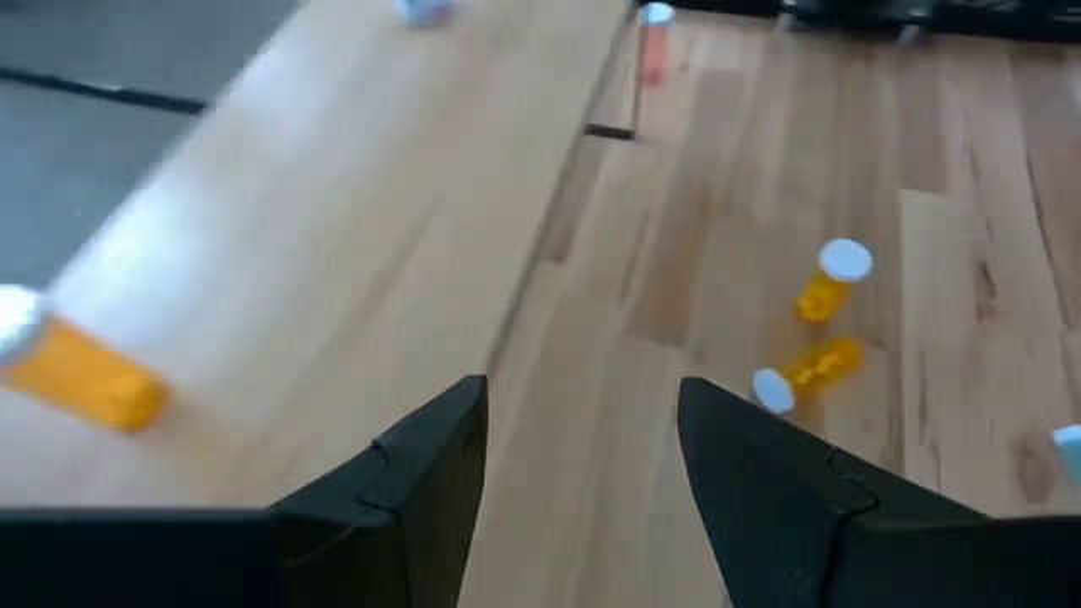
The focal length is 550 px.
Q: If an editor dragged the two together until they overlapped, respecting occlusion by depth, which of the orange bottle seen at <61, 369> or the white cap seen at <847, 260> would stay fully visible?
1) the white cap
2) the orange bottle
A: 2
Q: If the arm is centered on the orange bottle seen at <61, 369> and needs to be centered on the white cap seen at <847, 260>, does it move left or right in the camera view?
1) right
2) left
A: 1
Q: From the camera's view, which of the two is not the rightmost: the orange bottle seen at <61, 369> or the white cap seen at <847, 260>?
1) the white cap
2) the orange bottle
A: 2
